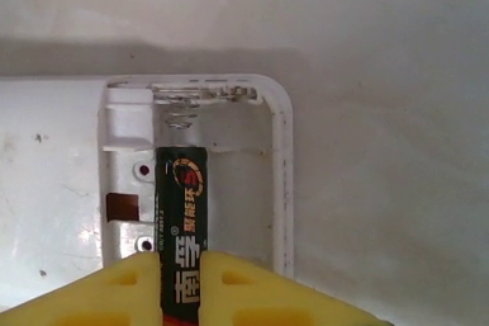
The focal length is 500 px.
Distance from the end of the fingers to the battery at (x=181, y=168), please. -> Approximately 2.1 centimeters.
